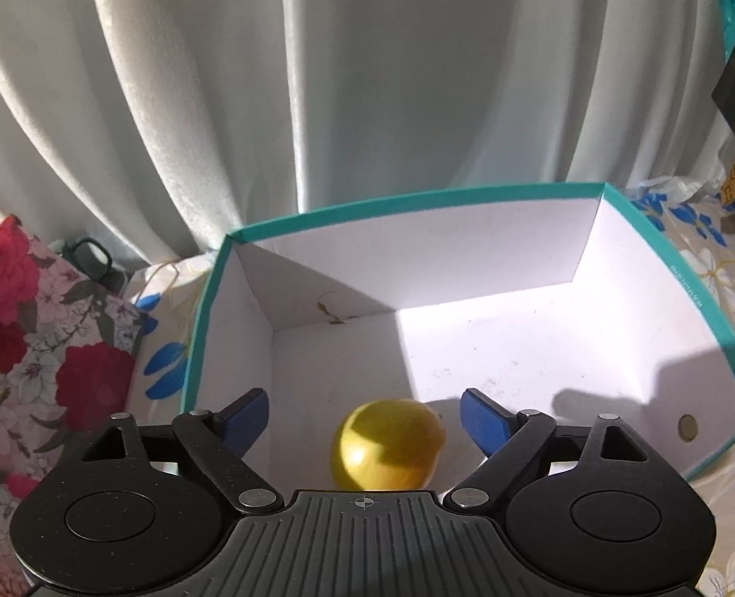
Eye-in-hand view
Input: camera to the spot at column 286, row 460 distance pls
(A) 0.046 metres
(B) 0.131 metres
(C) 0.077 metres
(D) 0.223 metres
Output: D
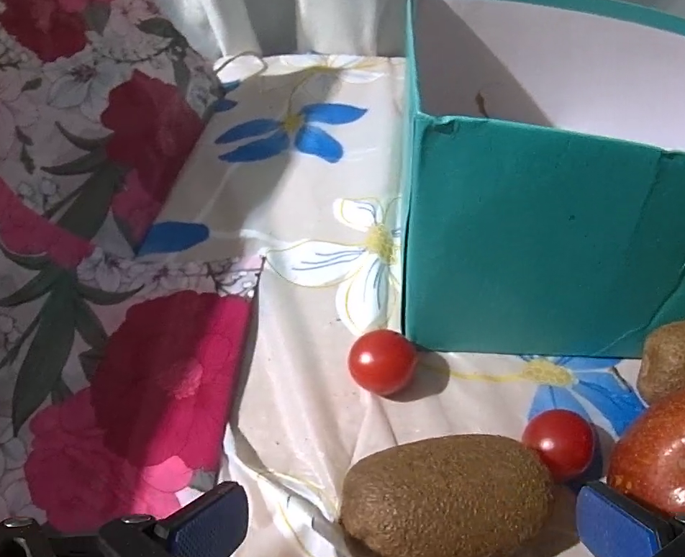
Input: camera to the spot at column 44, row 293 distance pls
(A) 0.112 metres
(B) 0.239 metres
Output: B
